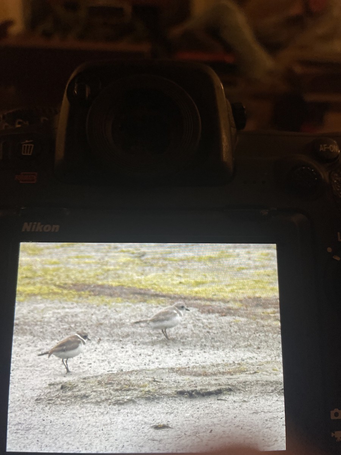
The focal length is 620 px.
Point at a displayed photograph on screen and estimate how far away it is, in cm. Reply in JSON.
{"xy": [145, 349], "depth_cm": 15.2}
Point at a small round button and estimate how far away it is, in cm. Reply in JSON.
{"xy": [304, 179], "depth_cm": 16.2}
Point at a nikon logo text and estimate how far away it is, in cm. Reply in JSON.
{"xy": [39, 227], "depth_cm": 15.9}
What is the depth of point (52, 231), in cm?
15.9
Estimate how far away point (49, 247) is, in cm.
15.7
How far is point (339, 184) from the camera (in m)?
0.166
